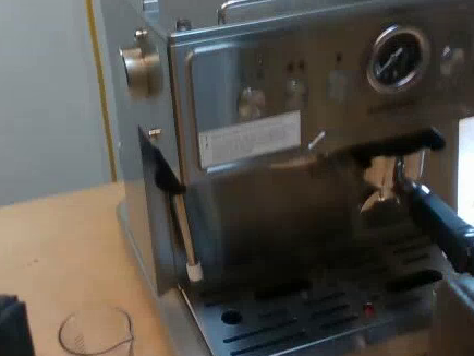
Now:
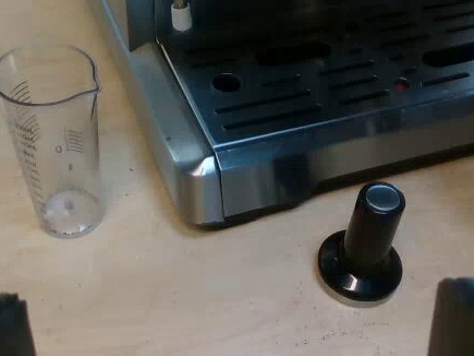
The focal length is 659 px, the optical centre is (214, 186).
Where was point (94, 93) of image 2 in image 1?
[130, 342]
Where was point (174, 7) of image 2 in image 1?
[188, 264]
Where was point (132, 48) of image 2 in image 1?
[160, 294]
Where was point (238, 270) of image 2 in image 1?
out of view
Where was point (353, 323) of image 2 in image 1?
out of view
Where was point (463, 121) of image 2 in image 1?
[420, 336]
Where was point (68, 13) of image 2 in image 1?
[112, 264]
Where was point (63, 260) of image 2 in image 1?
out of view
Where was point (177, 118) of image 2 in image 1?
[194, 349]
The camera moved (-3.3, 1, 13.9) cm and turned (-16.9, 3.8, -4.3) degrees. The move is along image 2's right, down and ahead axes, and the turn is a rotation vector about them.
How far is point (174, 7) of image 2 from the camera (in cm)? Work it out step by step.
In image 1: (188, 264)
Lens distortion: small
Without the rotation = (188, 264) rotated by (16.9, -3.8, 4.3) degrees = (145, 64)
Parallax in y = 64 - 7 = 57 px
Pixels from centre = 64 - 186 = -122 px
Depth = (focal length * move down - pixels from centre * move ahead) / parallax = (659 * 1 - (-122) * 13.9) / 57 = (659 - (-1695.8)) / 57 = 2354.8 / 57 = 41.3 cm
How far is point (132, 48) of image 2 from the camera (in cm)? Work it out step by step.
In image 1: (160, 294)
Lens distortion: small
Without the rotation = (160, 294) rotated by (16.9, -3.8, 4.3) degrees = (115, 92)
Parallax in y = 92 - 48 = 44 px
Pixels from centre = 92 - 186 = -94 px
Depth = (focal length * move down - pixels from centre * move ahead) / parallax = (659 * 1 - (-94) * 13.9) / 44 = (659 - (-1306.6)) / 44 = 1965.6 / 44 = 44.7 cm
